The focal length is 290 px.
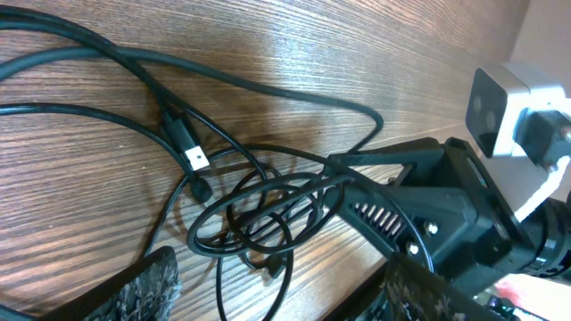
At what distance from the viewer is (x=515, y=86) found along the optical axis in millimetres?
141

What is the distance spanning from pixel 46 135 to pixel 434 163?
215 mm

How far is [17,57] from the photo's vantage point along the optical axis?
0.316 ft

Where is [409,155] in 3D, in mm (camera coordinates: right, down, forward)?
(84, -4, 196)

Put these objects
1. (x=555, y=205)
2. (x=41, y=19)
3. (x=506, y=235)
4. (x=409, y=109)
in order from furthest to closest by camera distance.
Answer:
1. (x=409, y=109)
2. (x=555, y=205)
3. (x=506, y=235)
4. (x=41, y=19)

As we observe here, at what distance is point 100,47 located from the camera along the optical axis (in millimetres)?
110

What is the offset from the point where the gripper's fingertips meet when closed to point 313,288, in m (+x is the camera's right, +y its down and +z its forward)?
(0.031, 0.105, 0.220)

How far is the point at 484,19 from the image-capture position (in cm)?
45.0

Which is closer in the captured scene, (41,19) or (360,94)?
(41,19)

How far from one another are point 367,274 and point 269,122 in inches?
13.17

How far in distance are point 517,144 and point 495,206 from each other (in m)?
0.039

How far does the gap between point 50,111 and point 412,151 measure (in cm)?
19.5

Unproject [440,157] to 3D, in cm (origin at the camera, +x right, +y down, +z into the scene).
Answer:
(10.6, -0.3, 19.7)

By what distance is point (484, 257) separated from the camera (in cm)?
15.9

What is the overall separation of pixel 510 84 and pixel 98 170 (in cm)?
20.0

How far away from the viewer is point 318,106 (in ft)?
0.727

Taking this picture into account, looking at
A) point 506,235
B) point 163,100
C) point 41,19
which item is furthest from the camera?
point 506,235

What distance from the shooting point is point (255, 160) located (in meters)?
0.182

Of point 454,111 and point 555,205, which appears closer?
point 555,205

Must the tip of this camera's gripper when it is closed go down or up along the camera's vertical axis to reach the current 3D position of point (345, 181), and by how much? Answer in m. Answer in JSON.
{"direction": "up", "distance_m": 0.022}

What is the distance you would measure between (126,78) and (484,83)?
0.184 metres

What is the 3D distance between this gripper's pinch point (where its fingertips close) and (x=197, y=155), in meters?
0.077

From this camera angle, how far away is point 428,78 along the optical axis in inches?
14.28

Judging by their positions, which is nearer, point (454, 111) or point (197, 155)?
point (197, 155)

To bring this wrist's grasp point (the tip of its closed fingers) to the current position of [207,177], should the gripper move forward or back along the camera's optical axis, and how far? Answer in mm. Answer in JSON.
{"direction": "forward", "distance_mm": 73}

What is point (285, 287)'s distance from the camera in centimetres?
25.7

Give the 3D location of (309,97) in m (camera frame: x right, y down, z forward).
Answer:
(0.017, -0.046, 0.211)
